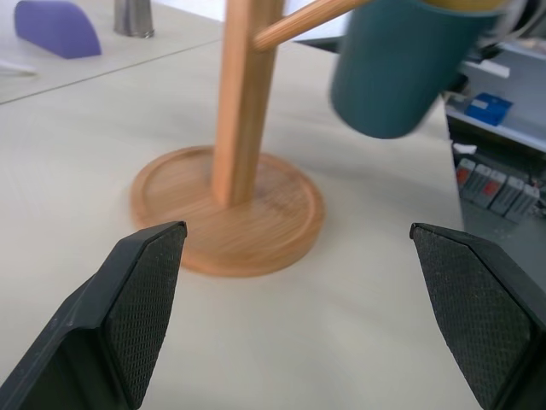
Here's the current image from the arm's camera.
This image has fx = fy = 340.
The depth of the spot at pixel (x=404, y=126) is 23.3 cm.
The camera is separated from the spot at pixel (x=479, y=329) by 6.9 cm.
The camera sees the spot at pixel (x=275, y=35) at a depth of 15.0 cm.
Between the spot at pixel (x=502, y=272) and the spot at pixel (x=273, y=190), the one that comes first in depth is the spot at pixel (x=502, y=272).
